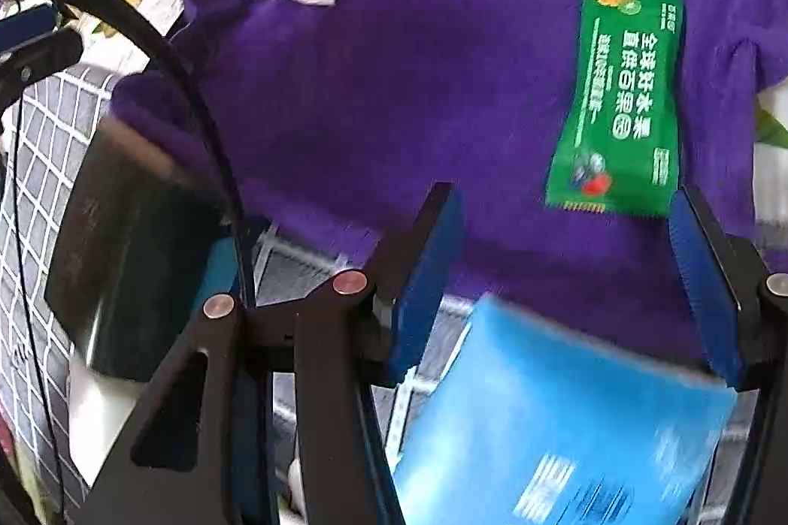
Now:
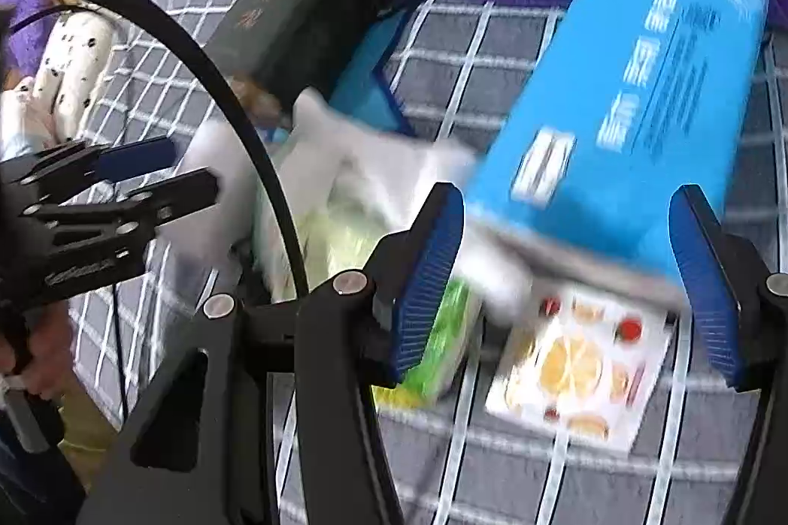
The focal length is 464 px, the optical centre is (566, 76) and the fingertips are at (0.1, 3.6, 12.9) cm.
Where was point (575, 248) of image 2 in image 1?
out of view
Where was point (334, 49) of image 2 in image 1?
[179, 276]
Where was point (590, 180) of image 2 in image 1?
out of view
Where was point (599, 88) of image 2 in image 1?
out of view
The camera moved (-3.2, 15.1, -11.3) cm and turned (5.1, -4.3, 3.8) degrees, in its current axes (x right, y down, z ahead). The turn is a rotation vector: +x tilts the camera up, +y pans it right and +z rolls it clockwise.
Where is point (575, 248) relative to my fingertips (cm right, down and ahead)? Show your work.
Match in image 1: out of view, so can't triangulate
Depth ~ 14.1 cm
Right of the camera ~ 0.3 cm
Down from the camera ~ 5.5 cm
Offset = (right, down, depth) - fingertips = (0.3, 5.5, 14.1) - (0.1, 3.6, 12.9) = (0.2, 1.9, 1.2) cm
Between the fingers? no
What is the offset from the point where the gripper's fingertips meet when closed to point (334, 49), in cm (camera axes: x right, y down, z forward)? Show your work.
Match in image 1: (179, 276)
Lens distortion: too large to triangulate
Depth ~ 26.0 cm
Right of the camera ~ -14.3 cm
Down from the camera ~ -1.7 cm
Offset = (right, down, depth) - fingertips = (-14.3, -1.7, 26.0) - (0.1, 3.6, 12.9) = (-14.4, -5.3, 13.1) cm
Between the fingers? no
